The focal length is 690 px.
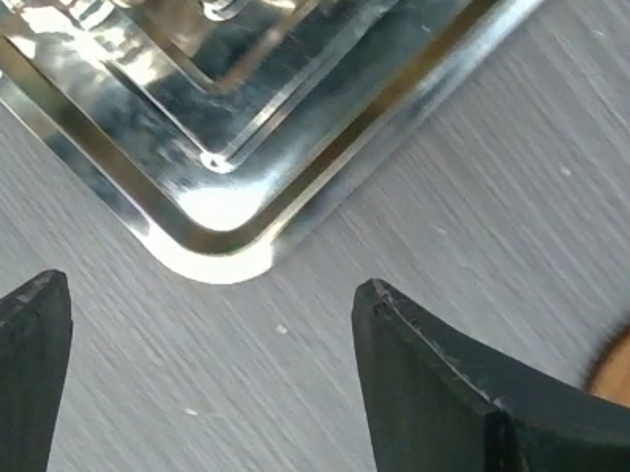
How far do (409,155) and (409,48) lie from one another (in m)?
0.04

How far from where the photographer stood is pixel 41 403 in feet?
0.40

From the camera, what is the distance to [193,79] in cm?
28.0

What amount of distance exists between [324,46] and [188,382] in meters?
0.16

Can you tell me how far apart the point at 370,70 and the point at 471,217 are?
72 millimetres

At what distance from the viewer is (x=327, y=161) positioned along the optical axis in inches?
11.11

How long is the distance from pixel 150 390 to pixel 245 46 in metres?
0.16

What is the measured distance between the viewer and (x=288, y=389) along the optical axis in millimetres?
301

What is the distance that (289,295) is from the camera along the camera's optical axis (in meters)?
0.29

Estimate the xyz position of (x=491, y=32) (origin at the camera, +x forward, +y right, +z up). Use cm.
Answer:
(26.7, 6.6, 7.8)

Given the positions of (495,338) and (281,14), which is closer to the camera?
(281,14)

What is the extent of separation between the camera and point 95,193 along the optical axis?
0.28 metres

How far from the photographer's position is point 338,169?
28.2cm

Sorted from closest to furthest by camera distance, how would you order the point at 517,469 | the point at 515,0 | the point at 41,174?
the point at 517,469 < the point at 515,0 < the point at 41,174

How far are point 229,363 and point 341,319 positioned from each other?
5.3cm

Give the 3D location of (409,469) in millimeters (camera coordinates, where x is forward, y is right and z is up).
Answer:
(109, 14, -36)

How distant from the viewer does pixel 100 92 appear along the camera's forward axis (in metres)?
0.28

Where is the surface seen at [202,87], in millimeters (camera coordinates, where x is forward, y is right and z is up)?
(280, -47, 62)

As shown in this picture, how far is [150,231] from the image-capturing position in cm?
28.5

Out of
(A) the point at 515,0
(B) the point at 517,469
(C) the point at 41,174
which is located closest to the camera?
(B) the point at 517,469

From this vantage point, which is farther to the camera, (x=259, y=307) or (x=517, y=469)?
(x=259, y=307)

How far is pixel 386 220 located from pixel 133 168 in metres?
0.11
